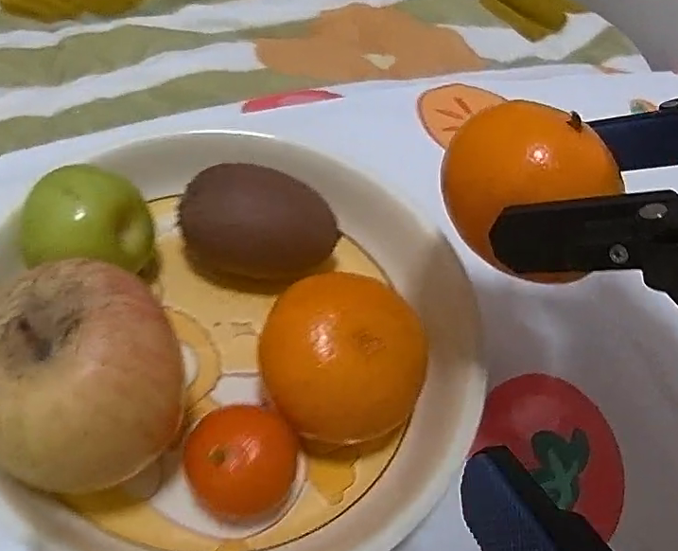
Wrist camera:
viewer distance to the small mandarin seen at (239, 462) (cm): 16.1
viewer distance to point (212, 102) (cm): 57.1
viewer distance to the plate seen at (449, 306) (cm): 21.6
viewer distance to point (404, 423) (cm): 20.5
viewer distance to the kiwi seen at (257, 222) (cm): 21.6
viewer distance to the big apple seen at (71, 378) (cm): 13.5
